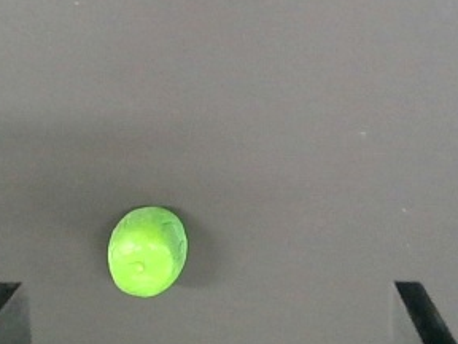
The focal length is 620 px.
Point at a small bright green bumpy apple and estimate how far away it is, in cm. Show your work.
Location: (147, 252)
Edges: (147, 207), (147, 297)
Apparent span = 297 - 207 = 90 px
Actual span ≈ 8.4 cm
Depth = focal length * actual span / apparent span = 620 * 8.4 / 90 = 57.9 cm
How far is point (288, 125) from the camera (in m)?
0.585
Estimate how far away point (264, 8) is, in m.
0.564
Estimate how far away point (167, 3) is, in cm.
56.7
